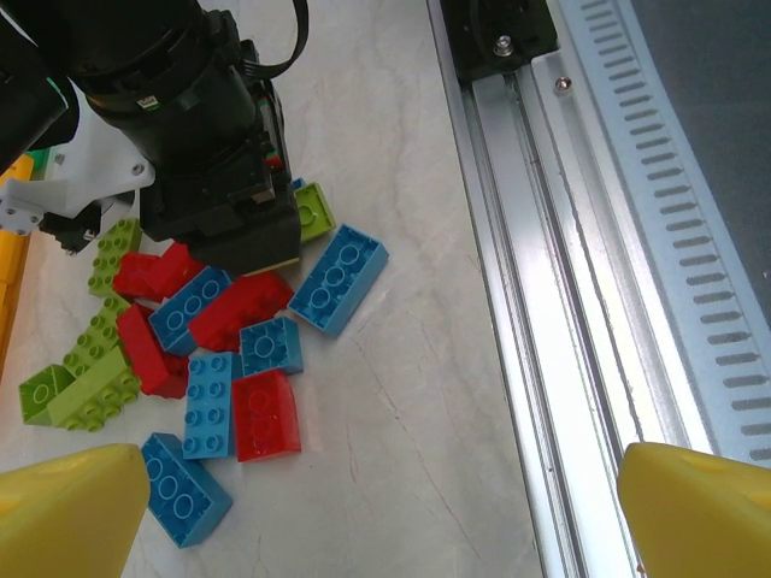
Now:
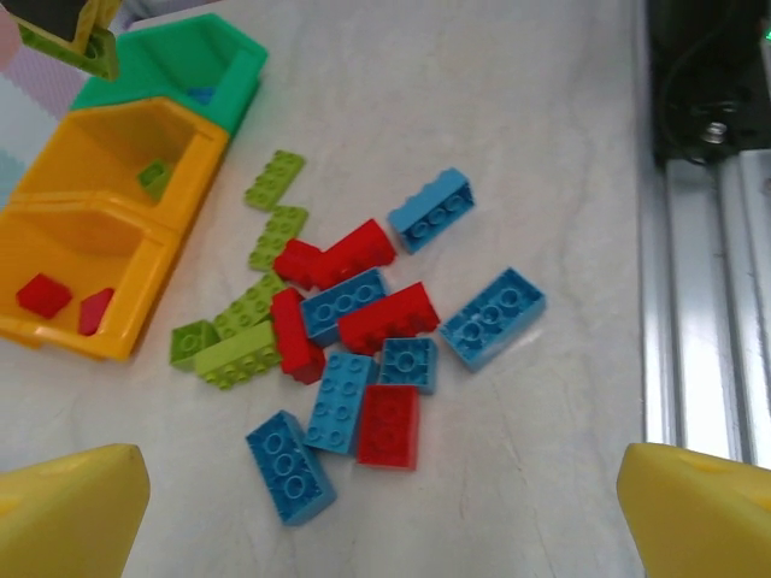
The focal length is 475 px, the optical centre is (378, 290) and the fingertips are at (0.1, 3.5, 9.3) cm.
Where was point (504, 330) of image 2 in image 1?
[350, 288]
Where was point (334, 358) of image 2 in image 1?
[194, 363]
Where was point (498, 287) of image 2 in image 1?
[338, 246]
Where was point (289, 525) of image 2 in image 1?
[189, 546]
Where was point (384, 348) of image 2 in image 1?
[241, 339]
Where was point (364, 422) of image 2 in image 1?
[237, 418]
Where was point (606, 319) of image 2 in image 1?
[446, 250]
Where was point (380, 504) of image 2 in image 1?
[275, 494]
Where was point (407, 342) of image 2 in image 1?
[263, 326]
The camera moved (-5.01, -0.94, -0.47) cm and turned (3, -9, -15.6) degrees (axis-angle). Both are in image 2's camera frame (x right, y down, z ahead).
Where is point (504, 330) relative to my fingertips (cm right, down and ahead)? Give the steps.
In image 1: (350, 288)
Lens distortion: small
Corrected for the turn = (350, 288) rotated by (-3, 9, 15.6) degrees = (422, 315)
Disparity in x = 422 - 504 = -82 px
Pixels from centre = 422 - 378 = 44 px
Depth = (focal length * move right - pixels from centre * move ahead) / disparity = (475 * (-5.01) - 44 * (-0.47)) / (-82) = (-2379.75 - (-20.68)) / (-82) = -2359.07 / (-82) = 28.8 cm
Right of the camera = (x - centre x) * depth / focal length = (504 - 378) * 28.8 / 475 = 7.6 cm
Down from the camera = (y - centre y) * depth / focal length = (330 - 290) * 28.8 / 475 = 2.4 cm
Offset = (right, down, depth) - fingertips = (7.6, 2.4, 28.8) - (0.1, 3.5, 9.3) = (7.5, -1.1, 19.5) cm
Between the fingers? no
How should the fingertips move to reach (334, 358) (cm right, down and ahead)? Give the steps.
In image 1: (194, 363)
Lens distortion: small
Corrected for the turn = (194, 363) rotated by (-3, 9, 15.6) degrees = (258, 344)
Disparity in x = 258 - 334 = -76 px
Pixels from centre = 258 - 378 = -120 px
Depth = (focal length * move right - pixels from centre * move ahead) / disparity = (475 * (-5.01) - (-120) * (-0.47)) / (-76) = (-2379.75 - 56.4) / (-76) = -2436.15 / (-76) = 32.1 cm
Right of the camera = (x - centre x) * depth / focal length = (334 - 378) * 32.1 / 475 = -3.0 cm
Down from the camera = (y - centre y) * depth / focal length = (358 - 290) * 32.1 / 475 = 4.6 cm
Offset = (right, down, depth) - fingertips = (-3.0, 4.6, 32.1) - (0.1, 3.5, 9.3) = (-3.1, 1.1, 22.8) cm
Between the fingers? no
